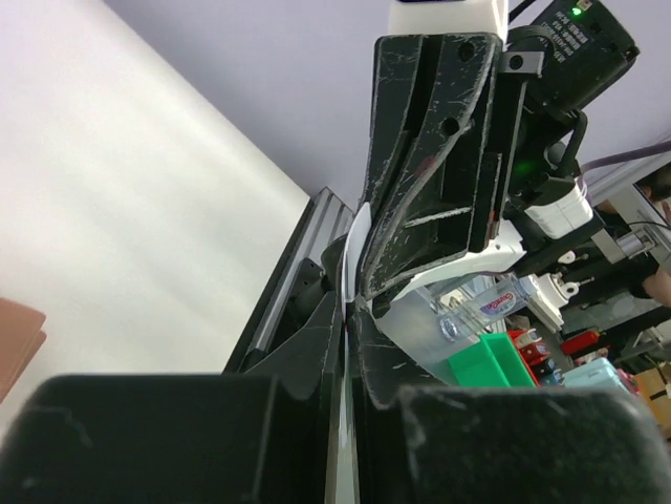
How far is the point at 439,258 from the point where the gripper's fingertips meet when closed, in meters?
0.07

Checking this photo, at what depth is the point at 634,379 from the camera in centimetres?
349.1

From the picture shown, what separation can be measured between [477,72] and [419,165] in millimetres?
47

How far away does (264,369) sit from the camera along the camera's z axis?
8.2cm

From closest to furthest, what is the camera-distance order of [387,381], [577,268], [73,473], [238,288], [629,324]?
[73,473] < [387,381] < [238,288] < [577,268] < [629,324]

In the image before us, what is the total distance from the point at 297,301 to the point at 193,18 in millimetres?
476

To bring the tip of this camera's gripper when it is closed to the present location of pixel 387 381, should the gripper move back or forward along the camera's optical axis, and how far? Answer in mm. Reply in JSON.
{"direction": "back", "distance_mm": 76}

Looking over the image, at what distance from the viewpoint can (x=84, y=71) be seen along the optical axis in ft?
1.56

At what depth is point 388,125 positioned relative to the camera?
18.4 centimetres

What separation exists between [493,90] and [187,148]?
1.466 feet

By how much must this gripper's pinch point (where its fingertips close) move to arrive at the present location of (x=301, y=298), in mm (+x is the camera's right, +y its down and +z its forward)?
(-48, 35, 336)

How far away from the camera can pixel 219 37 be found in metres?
0.64

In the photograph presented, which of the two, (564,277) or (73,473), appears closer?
(73,473)

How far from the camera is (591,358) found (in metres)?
4.18

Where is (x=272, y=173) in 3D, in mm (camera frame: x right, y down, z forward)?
(-110, -125, 652)

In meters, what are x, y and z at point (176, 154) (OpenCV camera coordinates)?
(-0.206, -0.123, 0.512)

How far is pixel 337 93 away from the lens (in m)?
0.66

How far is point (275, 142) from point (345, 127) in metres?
0.13

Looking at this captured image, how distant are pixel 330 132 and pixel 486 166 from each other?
0.54 metres

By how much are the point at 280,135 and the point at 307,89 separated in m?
0.10

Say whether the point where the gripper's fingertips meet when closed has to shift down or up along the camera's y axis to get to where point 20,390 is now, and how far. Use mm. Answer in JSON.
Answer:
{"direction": "down", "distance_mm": 72}

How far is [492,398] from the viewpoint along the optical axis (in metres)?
0.03

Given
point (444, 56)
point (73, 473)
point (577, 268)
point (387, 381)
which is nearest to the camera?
point (73, 473)

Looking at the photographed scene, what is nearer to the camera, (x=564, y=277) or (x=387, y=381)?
(x=387, y=381)

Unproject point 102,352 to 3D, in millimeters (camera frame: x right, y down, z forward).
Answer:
(-189, 79, 321)

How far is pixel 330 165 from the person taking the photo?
2.412 ft

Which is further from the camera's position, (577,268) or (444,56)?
(577,268)
